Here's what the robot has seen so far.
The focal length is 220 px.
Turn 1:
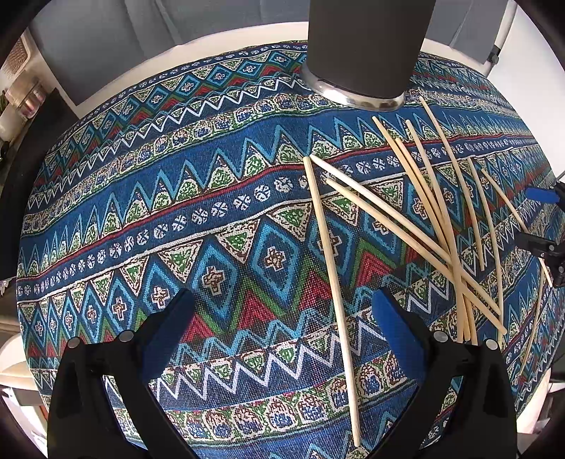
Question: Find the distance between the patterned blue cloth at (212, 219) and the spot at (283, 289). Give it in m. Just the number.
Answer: 0.061

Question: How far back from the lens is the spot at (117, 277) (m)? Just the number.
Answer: 0.117

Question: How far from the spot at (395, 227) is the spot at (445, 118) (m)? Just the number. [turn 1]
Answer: 0.176

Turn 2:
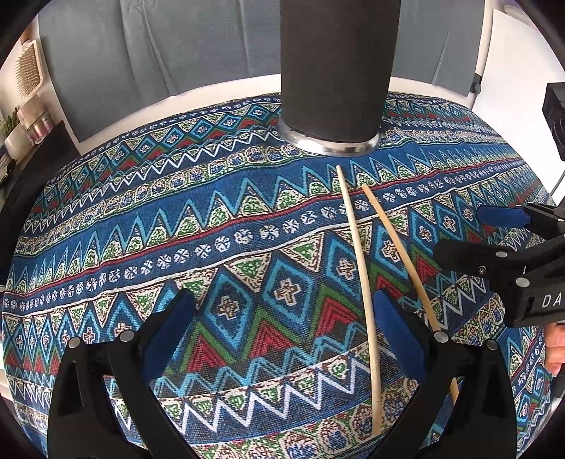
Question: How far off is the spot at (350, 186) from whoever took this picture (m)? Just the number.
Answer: 0.167

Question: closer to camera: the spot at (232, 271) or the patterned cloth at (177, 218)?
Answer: spot at (232, 271)

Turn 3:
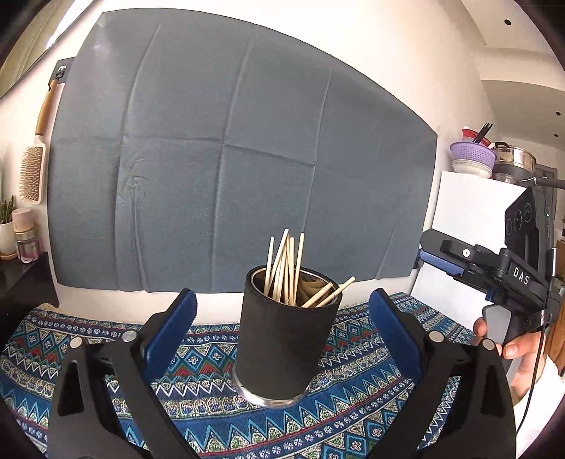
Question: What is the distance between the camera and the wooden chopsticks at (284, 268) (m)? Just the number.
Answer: 0.270

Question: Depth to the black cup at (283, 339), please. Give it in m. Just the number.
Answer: 0.195

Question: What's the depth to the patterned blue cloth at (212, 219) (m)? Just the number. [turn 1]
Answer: 0.131

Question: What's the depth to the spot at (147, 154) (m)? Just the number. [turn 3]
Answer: 0.314

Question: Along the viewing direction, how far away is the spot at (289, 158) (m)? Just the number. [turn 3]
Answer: 0.435

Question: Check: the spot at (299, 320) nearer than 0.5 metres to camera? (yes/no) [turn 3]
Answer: yes

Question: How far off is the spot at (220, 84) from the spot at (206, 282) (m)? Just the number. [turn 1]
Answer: 0.195

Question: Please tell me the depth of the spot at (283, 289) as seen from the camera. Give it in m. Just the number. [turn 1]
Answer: 0.115

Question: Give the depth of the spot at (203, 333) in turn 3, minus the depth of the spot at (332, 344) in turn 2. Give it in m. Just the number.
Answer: 0.220

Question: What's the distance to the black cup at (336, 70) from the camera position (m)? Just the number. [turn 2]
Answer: 0.130

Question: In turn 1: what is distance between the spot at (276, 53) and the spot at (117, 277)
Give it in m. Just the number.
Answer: 0.283

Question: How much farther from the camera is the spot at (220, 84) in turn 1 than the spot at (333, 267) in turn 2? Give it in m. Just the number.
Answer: 0.057

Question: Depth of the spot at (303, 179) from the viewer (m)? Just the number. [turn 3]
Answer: 0.462

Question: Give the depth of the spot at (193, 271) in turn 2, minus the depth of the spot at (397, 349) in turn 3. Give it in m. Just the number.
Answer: 0.052

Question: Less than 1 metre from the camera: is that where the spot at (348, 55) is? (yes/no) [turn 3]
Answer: yes

